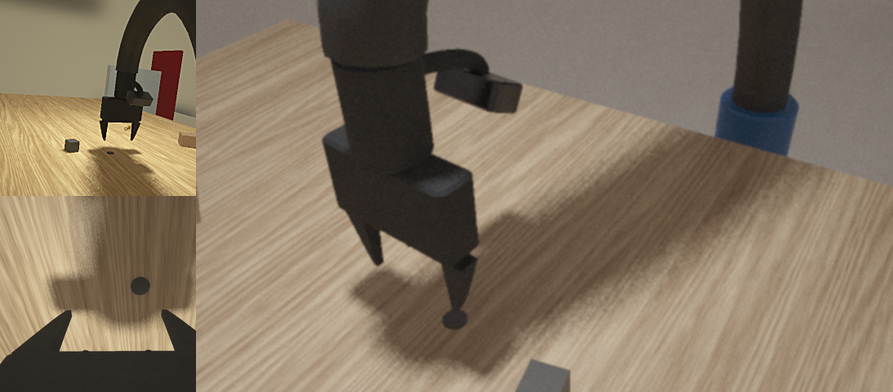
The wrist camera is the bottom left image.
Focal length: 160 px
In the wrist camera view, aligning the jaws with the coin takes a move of 1.0 inches to the right and 0.5 inches up.
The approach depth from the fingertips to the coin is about 1.2 inches.
